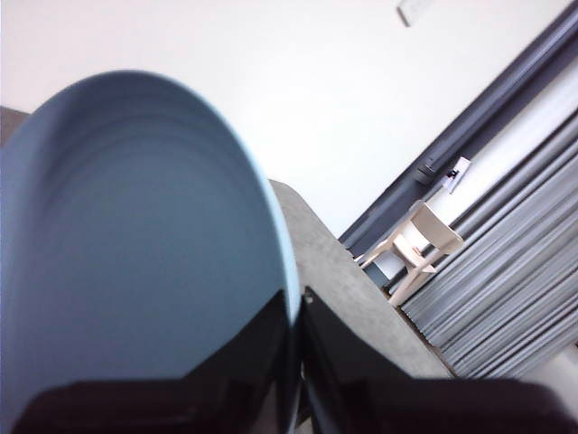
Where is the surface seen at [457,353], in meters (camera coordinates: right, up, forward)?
(1.133, -0.958, 2.893)

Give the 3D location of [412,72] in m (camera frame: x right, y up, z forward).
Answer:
(0.302, 0.376, 1.070)

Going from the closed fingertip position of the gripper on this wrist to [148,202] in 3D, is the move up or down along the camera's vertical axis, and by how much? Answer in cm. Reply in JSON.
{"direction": "up", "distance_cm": 3.3}

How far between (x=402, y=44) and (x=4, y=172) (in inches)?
36.95

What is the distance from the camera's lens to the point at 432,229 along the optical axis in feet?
8.890

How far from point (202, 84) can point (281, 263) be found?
61.9 cm

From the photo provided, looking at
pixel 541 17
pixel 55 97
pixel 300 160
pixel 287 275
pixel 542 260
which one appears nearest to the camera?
pixel 287 275

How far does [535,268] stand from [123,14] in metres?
2.841

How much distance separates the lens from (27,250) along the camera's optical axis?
0.660 feet

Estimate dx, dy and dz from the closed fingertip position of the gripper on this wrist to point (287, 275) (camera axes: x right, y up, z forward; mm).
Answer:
(-2, 9, -8)

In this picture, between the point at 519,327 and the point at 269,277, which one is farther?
the point at 519,327

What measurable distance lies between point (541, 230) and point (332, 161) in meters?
2.129

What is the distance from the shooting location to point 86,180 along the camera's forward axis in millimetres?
195

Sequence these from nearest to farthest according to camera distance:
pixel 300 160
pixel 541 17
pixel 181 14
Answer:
pixel 181 14 < pixel 300 160 < pixel 541 17

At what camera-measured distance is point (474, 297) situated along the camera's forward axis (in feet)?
9.277

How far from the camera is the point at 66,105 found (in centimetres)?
18.8

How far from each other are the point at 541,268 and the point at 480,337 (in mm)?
613

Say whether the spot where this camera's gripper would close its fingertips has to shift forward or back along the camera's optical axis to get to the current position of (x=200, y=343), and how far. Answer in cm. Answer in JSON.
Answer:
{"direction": "forward", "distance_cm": 3.3}

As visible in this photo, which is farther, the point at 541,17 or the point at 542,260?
the point at 542,260

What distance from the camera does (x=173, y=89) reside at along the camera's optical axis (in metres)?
0.173

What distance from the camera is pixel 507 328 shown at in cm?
274.2

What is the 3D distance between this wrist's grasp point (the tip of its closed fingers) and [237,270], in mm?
39

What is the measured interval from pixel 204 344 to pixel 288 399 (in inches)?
2.54

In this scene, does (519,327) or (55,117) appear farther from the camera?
(519,327)

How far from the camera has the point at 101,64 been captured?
1.804 ft

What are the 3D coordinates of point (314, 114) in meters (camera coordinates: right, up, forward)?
(0.043, 0.236, 0.938)

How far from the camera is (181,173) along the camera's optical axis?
179mm
